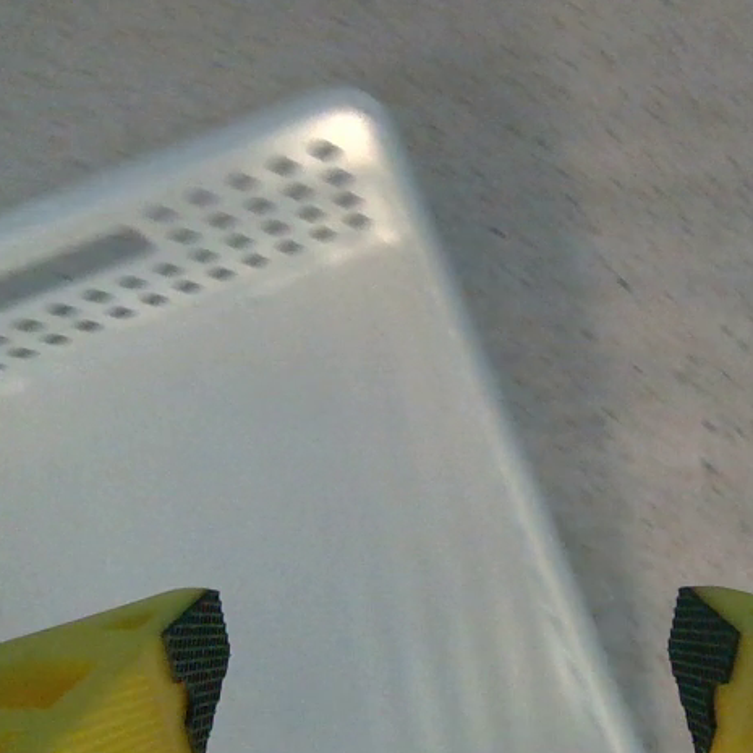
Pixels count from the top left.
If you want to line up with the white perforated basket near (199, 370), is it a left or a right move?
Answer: left
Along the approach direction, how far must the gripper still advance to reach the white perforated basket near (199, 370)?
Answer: approx. 0.175 m
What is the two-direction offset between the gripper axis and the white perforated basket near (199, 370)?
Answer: left: 0.103 m, down: 0.040 m
